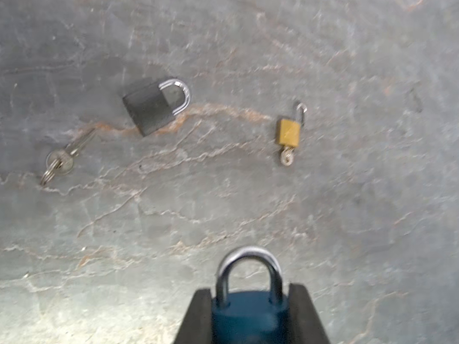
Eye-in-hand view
Where should a robot be, right or left of the key located at 62,157, to push it away from the side edge of the picture it's nearest?
left
If the picture were mirrored horizontally, on which side of the brass padlock located at 287,126 would the key located at 62,157 show up, left or right?
right
From the camera's view, would pushing the blue lock on its left side make it slide toward the black padlock located at 150,110?
no
Shifting the black padlock located at 150,110 which way, left or right in the camera view, would widen the horizontal gap between it and the brass padlock located at 287,126?
left
